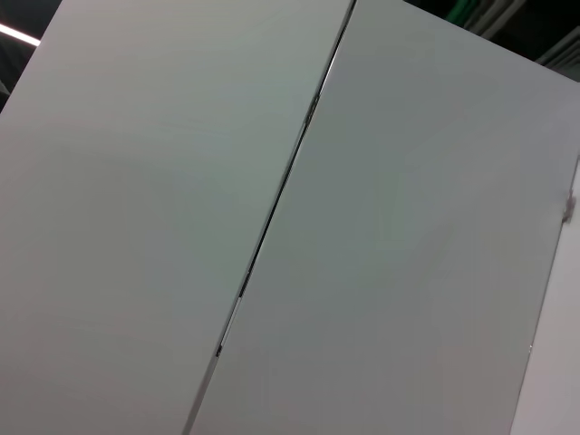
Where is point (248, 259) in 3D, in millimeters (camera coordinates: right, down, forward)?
(-62, 53, 717)

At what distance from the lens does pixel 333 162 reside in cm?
75.8

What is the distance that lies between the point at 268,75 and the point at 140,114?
187 mm

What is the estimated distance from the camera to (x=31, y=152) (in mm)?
739

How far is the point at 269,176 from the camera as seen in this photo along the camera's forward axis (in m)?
0.75

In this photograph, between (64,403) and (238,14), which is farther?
(238,14)

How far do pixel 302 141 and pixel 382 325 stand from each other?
27.1 centimetres

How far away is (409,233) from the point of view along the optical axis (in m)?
0.74

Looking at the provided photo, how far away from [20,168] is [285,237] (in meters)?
0.36

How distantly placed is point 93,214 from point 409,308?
43.0cm

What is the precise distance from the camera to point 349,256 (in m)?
0.73

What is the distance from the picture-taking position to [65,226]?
71.4 centimetres

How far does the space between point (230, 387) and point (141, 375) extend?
10.8 cm

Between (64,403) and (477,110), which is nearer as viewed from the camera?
(64,403)

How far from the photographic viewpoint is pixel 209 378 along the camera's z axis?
67.6cm

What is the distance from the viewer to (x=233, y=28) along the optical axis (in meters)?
0.80

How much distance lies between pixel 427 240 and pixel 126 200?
40.5cm

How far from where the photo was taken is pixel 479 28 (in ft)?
8.44

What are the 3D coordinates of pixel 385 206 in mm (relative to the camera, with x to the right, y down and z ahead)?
(122, -17, 749)

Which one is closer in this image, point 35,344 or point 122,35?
point 35,344

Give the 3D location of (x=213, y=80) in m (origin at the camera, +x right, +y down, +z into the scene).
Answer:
(-0.117, -0.196, 0.777)
